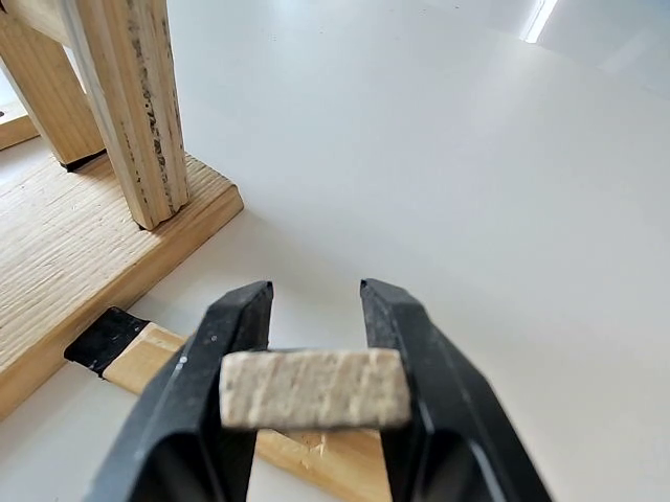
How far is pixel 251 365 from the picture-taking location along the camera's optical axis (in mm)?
62

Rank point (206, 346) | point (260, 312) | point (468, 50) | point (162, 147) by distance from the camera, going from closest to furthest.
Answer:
point (206, 346), point (260, 312), point (162, 147), point (468, 50)

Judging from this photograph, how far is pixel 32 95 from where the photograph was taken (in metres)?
0.192

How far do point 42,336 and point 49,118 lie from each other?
14.3cm

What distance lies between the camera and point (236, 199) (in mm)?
226

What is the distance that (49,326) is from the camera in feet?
0.547

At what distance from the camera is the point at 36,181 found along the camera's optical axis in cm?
21.9

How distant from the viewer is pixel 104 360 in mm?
167

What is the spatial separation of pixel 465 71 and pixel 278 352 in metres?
0.395

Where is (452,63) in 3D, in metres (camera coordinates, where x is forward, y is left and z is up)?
(0.352, -0.136, 0.227)

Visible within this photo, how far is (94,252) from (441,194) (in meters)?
0.242

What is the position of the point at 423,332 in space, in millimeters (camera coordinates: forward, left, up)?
(71, -21, -14)

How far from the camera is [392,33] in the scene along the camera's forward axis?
0.382 metres

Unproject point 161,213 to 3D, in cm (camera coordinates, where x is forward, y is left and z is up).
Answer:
(19.4, 10.2, 3.4)

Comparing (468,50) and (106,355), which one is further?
(468,50)

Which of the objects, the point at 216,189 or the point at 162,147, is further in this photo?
the point at 216,189

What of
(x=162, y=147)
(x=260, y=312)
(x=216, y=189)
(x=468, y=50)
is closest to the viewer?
(x=260, y=312)

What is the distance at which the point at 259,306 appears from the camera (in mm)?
88

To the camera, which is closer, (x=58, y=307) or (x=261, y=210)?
(x=58, y=307)

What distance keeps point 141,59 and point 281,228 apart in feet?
0.411

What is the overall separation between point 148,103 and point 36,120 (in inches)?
5.17

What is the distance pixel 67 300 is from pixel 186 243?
0.070m

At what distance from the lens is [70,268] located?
0.184 metres
